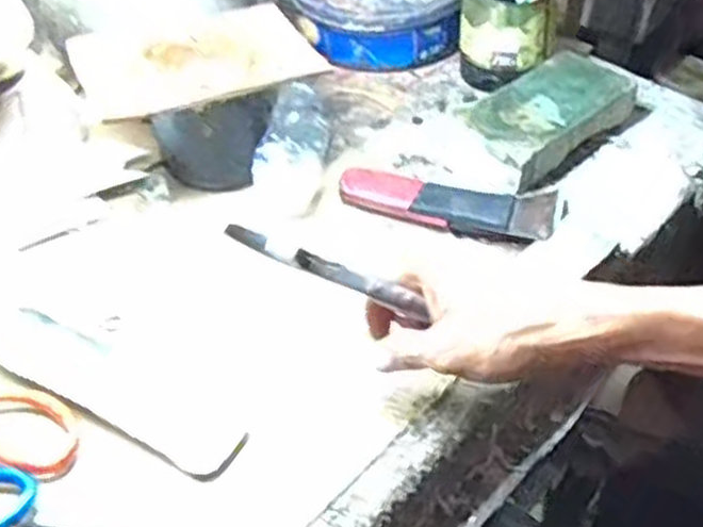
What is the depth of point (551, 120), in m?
0.760
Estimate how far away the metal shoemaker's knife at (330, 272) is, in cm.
49.3
